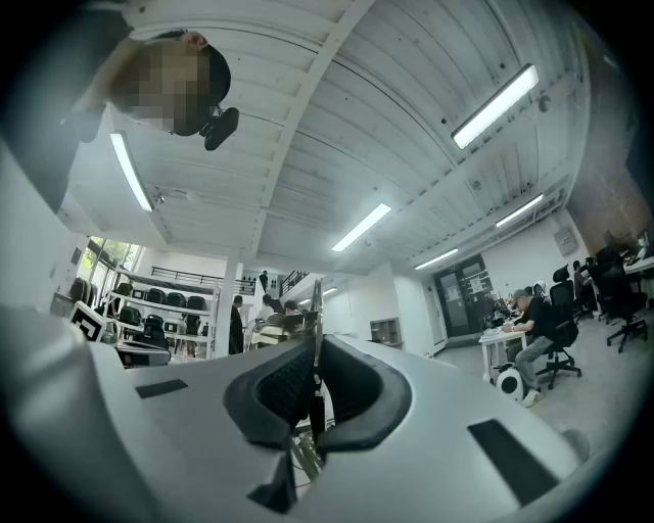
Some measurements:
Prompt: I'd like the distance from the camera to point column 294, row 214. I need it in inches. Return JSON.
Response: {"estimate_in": 91.8}

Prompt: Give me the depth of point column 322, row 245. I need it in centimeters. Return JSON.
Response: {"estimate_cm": 334.2}

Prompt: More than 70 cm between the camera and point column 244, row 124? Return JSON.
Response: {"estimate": true}

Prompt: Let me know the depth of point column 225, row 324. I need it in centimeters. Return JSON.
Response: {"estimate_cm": 251.4}

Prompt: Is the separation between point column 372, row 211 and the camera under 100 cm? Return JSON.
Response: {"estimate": false}

